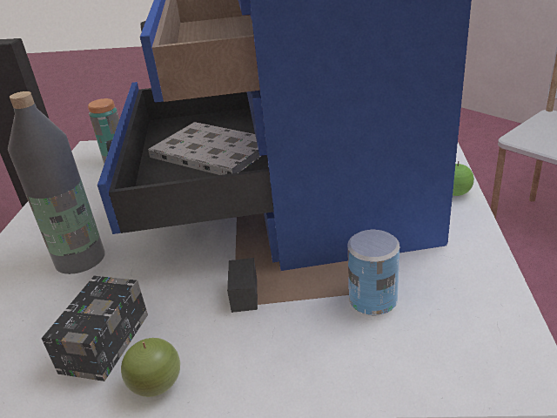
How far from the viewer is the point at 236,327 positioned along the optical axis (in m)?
0.805

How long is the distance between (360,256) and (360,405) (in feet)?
0.639

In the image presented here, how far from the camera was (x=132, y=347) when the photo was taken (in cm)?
70.1

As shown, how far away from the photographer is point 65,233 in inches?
35.88

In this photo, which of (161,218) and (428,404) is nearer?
(428,404)

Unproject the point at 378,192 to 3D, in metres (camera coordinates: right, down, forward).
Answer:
(0.158, -0.025, 0.846)

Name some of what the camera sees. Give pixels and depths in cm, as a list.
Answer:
- book [208, 149]: 102.6 cm
- can [373, 272]: 74.7 cm
- box [242, 285]: 81.4 cm

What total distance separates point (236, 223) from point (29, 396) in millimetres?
456

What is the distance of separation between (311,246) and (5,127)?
180.9cm

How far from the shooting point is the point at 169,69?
0.721 meters

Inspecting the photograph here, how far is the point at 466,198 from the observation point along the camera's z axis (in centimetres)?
104.0

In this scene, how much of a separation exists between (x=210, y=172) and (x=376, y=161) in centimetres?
32.1

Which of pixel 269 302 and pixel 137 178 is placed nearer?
pixel 269 302

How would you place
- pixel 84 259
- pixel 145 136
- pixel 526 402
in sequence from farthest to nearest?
pixel 145 136 → pixel 84 259 → pixel 526 402

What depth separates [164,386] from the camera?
68.8 cm

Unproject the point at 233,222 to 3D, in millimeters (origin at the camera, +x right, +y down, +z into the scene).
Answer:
(-86, 26, 1046)

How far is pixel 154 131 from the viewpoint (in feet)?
3.828

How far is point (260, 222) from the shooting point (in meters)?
1.035
